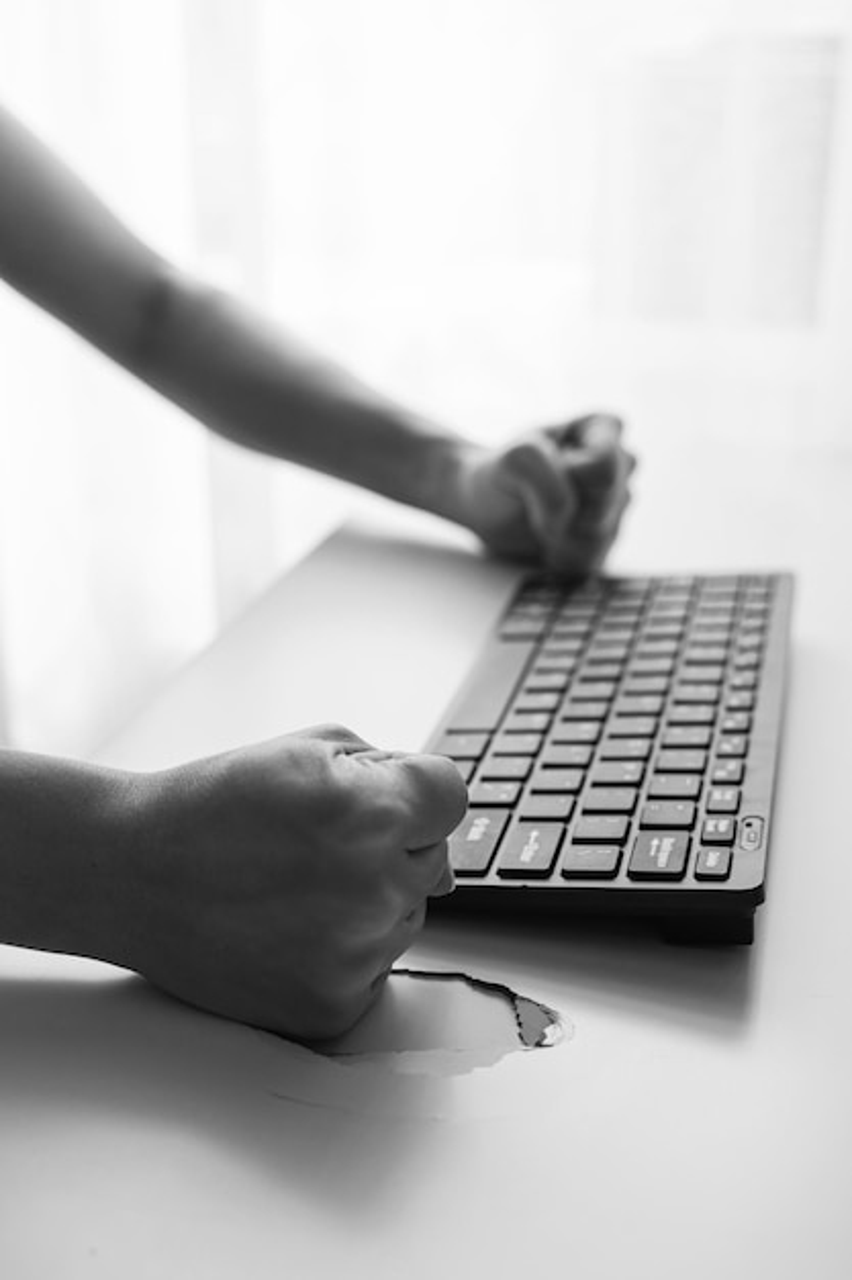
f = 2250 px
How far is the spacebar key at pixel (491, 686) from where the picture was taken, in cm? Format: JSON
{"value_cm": 106.8}
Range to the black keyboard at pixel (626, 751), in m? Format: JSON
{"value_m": 0.973}
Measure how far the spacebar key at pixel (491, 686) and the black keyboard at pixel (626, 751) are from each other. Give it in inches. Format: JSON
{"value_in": 4.4}
